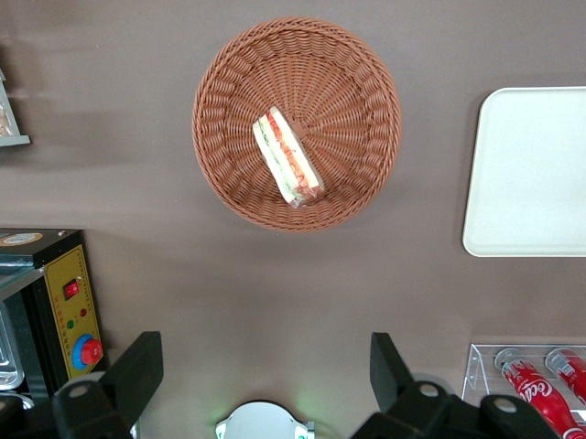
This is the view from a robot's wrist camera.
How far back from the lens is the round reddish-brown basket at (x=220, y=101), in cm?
51.5 cm

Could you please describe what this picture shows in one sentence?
A robot's wrist camera looks down on a grey-brown surface with a wrapped sandwich in a round wicker basket, a white tray, red bottles in a clear container, and a black appliance with a yellow control panel, with dark gripper fingers at the bottom edge.

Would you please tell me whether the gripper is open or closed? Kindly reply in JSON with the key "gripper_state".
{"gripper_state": "open"}

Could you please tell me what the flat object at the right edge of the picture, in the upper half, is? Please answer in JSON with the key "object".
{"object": "white rectangular tray"}

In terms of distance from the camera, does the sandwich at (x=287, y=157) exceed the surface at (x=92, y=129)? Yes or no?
No

